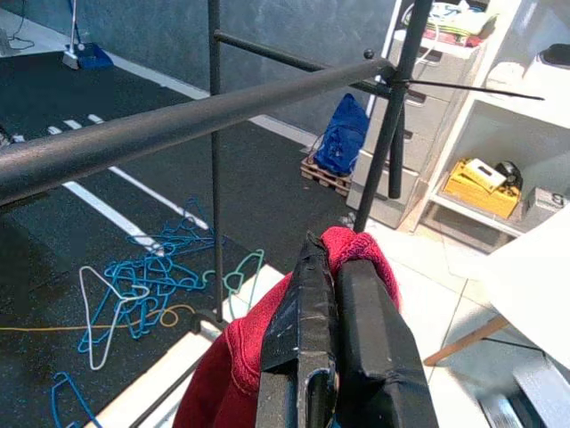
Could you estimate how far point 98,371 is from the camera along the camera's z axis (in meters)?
0.894

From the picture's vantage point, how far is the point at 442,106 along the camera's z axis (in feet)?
4.420

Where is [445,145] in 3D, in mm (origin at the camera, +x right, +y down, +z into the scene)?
(640, -275, 1459)

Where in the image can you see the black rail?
(177,124)

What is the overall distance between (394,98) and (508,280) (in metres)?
0.665

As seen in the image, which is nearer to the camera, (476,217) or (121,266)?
(121,266)

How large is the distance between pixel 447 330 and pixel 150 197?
1.168 meters

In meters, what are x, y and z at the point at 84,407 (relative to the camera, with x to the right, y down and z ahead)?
(-0.472, 0.448, 0.833)

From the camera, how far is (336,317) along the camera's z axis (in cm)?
7.4

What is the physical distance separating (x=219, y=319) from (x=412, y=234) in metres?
0.958

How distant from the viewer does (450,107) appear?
1354 millimetres

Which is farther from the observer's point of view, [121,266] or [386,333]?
[121,266]

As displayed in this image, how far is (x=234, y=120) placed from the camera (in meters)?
0.251

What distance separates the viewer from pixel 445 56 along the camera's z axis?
50.37 inches

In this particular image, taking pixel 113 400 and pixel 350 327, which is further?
pixel 113 400

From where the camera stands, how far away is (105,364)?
910 mm

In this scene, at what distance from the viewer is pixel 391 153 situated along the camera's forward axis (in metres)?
0.509

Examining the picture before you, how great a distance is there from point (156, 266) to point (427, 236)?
1102mm
